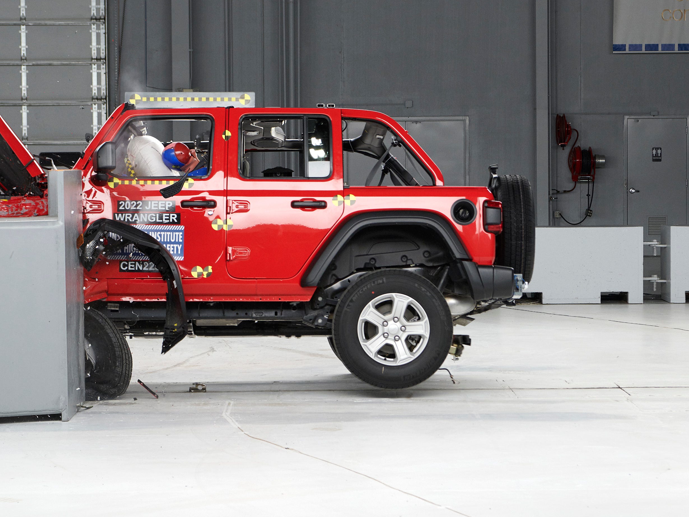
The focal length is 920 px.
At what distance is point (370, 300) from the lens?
5.97 m

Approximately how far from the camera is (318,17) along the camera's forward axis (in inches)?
653

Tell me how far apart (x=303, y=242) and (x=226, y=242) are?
0.52 meters

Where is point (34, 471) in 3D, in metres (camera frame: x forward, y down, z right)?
(4.12, 0.96, -1.39)

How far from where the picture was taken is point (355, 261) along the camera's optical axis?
6.41 meters

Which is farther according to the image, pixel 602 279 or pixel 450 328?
pixel 602 279

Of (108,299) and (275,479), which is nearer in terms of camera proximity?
(275,479)

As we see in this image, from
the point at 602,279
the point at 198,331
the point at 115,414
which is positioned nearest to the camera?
the point at 115,414

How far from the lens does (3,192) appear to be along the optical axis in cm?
659

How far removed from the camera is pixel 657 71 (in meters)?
16.7

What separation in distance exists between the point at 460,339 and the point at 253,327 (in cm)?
147

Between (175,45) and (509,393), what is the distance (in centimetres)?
1176

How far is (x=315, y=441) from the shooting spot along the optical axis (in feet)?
15.6

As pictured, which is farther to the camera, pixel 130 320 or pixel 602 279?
pixel 602 279

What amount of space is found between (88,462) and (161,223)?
7.13ft

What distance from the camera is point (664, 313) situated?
1200cm

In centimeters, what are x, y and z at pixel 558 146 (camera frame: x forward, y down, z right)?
(1673, -202, 388)

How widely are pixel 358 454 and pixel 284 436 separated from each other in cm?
57

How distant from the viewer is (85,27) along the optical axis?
1609 cm

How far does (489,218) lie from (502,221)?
169 mm

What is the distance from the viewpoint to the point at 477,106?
16.7 metres

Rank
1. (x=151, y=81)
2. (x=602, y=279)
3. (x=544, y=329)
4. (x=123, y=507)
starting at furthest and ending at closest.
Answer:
(x=151, y=81), (x=602, y=279), (x=544, y=329), (x=123, y=507)

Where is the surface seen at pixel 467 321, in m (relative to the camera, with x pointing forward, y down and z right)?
(6.99, 0.48, 0.93)
